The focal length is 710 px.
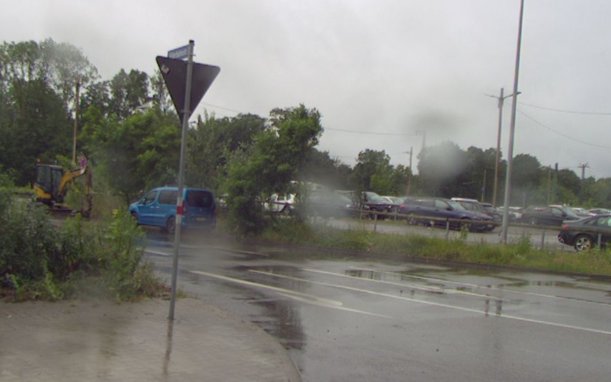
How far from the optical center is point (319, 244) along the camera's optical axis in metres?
24.9

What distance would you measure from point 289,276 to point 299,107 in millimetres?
12978

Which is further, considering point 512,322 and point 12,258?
point 512,322

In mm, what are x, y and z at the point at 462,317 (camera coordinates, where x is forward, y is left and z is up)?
(10542, -2243, -1764)

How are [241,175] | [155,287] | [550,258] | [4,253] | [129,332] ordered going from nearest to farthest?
[129,332]
[4,253]
[155,287]
[550,258]
[241,175]

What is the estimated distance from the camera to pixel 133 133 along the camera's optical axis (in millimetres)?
33319

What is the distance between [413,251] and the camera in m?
23.2

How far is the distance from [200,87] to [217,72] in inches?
11.0

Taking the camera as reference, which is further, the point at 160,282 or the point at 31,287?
the point at 160,282

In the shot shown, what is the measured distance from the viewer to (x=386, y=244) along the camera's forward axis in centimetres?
2370

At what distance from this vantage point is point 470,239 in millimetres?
27691

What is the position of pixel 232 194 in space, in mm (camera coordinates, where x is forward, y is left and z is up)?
(27386, 2850, -147)

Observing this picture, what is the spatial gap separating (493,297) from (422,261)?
30.7 feet

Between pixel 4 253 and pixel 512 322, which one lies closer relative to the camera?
pixel 4 253

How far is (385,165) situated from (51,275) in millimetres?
66449

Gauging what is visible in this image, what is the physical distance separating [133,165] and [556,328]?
25473 millimetres

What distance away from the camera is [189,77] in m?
8.41

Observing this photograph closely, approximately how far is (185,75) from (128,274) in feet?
11.2

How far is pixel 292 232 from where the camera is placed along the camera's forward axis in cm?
2619

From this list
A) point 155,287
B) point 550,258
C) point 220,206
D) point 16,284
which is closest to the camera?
point 16,284

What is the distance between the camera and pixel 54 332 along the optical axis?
6.90m

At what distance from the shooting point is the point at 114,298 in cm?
918

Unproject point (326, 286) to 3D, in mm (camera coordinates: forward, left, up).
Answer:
(13143, -373, -1697)
